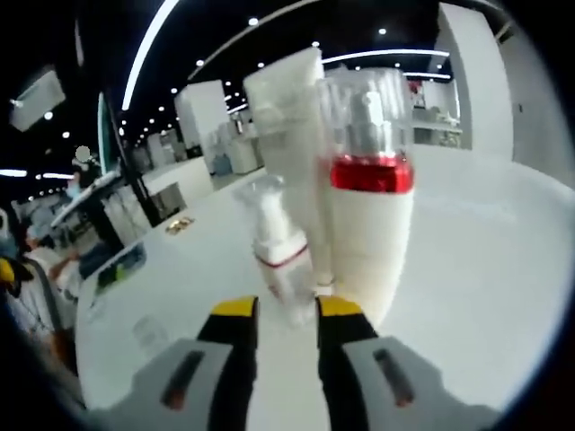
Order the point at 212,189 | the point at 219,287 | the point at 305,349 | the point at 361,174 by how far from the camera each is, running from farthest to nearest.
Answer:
1. the point at 212,189
2. the point at 219,287
3. the point at 305,349
4. the point at 361,174

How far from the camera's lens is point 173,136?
437.5 centimetres

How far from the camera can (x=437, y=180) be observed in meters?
0.315

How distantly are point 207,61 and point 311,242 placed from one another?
4192 millimetres

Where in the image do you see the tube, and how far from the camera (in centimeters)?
(286, 135), 9.1 centimeters

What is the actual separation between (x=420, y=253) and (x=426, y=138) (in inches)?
115.99

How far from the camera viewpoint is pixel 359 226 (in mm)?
78

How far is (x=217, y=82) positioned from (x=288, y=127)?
16.783 ft

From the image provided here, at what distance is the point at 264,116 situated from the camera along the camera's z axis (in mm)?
96

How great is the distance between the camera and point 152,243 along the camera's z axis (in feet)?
1.085

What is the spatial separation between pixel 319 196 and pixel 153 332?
0.224 m

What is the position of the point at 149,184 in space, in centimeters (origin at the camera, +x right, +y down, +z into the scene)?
(-125.6, -26.6, 137.3)

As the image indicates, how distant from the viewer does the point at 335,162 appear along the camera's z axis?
0.256 ft

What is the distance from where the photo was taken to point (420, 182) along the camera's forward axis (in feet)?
1.053

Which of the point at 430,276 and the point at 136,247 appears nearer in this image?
the point at 430,276

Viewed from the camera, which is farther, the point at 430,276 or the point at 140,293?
the point at 140,293

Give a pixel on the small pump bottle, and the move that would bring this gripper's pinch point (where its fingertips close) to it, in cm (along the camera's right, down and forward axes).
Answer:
[281,256], offset (-1.4, -3.5, -3.8)

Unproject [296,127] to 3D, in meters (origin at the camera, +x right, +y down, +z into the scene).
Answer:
(0.004, -0.042, 0.086)

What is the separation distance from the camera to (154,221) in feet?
2.003
